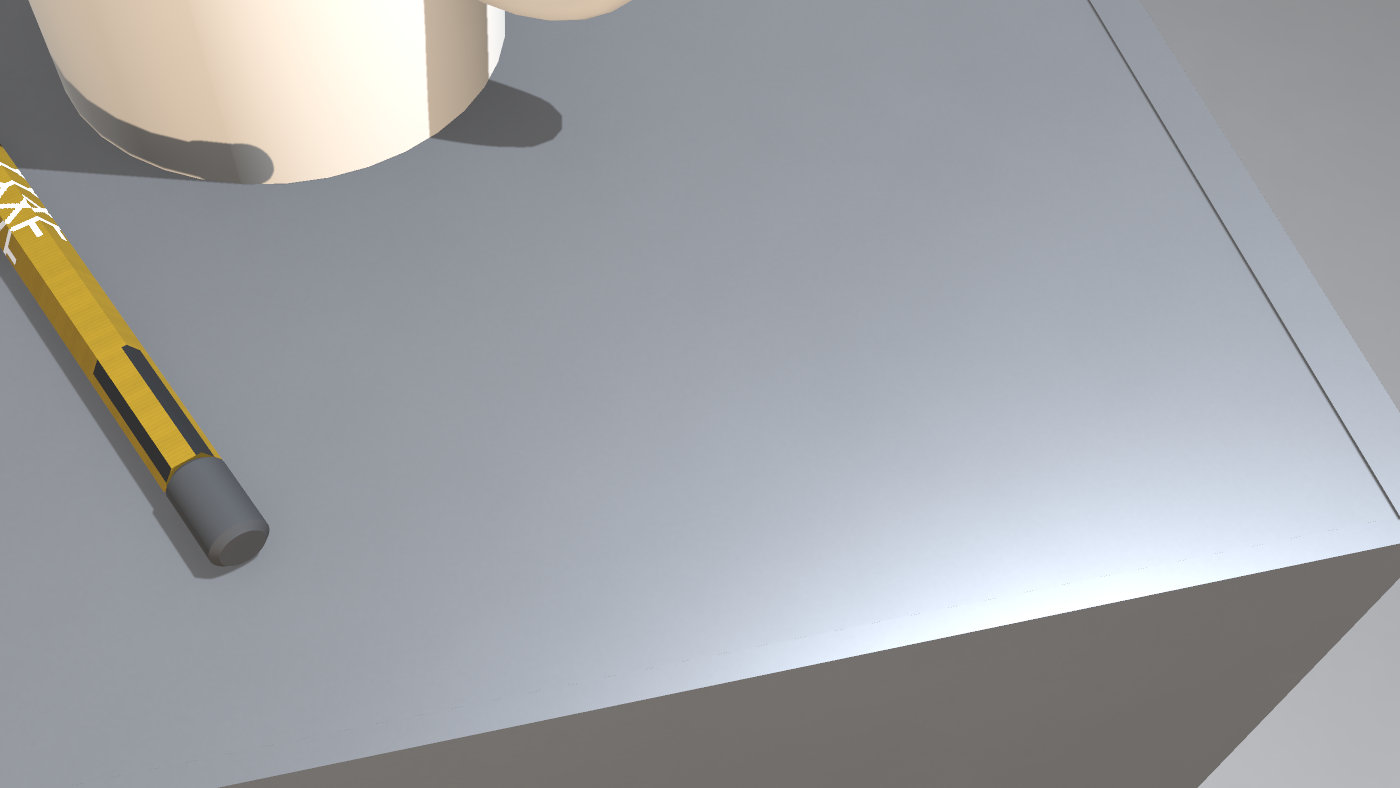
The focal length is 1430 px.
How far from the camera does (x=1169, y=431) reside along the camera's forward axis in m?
0.209

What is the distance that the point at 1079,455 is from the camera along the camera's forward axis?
205 mm

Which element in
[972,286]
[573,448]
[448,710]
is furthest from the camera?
[972,286]

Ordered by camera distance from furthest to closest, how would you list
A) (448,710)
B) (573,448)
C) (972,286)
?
(972,286) > (573,448) > (448,710)

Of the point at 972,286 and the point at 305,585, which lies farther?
the point at 972,286

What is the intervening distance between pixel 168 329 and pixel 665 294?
0.073 meters

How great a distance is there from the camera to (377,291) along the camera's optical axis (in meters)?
0.215

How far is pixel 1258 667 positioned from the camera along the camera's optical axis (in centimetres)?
23.0

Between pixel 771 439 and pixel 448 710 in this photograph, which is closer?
pixel 448 710

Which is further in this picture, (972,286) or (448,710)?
(972,286)

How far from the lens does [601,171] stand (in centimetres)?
23.3

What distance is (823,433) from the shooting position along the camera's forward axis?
0.205m

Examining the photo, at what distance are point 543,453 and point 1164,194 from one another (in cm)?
11.3

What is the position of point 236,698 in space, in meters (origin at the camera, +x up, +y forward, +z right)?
(-0.038, 0.177, -0.057)

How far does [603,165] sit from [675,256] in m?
0.022

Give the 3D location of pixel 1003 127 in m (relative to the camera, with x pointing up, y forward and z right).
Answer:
(0.046, 0.244, 0.052)

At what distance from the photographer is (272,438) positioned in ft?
0.654

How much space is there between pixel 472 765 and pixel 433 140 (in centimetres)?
10.4

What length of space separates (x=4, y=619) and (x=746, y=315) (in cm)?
11.0

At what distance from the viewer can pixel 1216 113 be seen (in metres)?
1.821

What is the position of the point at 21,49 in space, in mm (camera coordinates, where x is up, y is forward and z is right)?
(58, 241, -115)

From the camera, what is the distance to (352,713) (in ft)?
0.580

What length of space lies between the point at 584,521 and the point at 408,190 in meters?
0.067
